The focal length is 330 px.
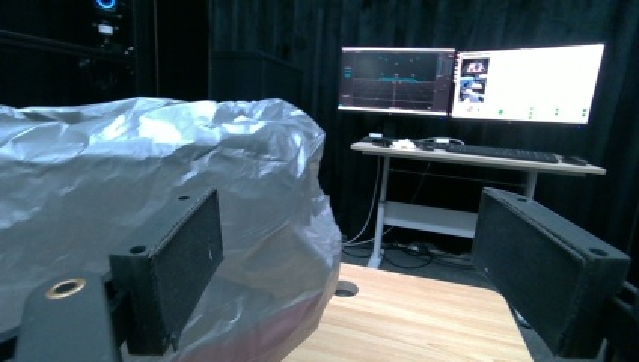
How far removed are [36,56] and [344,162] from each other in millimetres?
1591

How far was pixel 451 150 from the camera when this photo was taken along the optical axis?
4.948 ft

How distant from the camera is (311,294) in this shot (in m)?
0.17

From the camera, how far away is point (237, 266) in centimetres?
13.6

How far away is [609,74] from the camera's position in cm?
163.3

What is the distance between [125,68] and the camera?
4.566 feet

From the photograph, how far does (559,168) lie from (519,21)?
3.056 ft

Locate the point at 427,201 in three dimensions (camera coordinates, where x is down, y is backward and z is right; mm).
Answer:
(126, -1991, 658)

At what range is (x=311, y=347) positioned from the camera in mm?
393

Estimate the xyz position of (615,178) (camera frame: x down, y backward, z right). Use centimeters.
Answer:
(-1.0, -170.3, 155.3)

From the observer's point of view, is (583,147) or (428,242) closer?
(583,147)

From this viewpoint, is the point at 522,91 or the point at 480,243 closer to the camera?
the point at 480,243

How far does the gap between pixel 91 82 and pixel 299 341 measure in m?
1.53

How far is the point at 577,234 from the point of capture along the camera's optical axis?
69 mm

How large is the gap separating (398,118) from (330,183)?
630 millimetres

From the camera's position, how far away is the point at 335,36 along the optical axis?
2.07 m

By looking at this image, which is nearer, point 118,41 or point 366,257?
point 118,41
